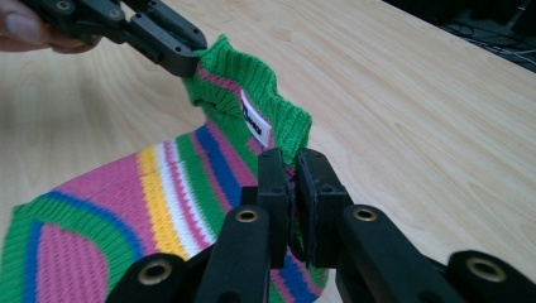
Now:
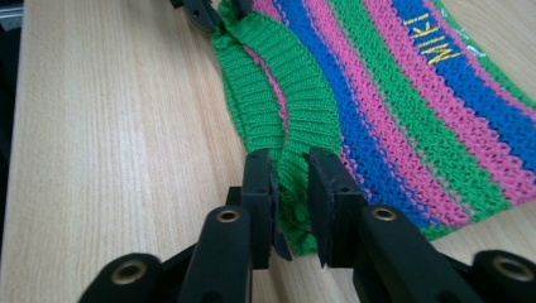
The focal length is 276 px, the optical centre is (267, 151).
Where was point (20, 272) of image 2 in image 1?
out of view
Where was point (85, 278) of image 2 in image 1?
out of view
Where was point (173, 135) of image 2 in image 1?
out of view
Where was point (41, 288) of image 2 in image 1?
out of view
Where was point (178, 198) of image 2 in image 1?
out of view
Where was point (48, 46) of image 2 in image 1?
out of view
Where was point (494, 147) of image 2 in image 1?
out of view
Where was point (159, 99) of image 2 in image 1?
out of view
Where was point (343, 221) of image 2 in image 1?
on the gripper
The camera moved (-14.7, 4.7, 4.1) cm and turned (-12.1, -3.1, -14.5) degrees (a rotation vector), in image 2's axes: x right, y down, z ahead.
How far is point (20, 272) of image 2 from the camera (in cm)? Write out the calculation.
In image 1: out of view, so can't triangulate
Depth by eye ≈ 10.4 cm
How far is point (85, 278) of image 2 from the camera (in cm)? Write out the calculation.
In image 1: out of view, so can't triangulate
Depth by eye ≈ 10.4 cm
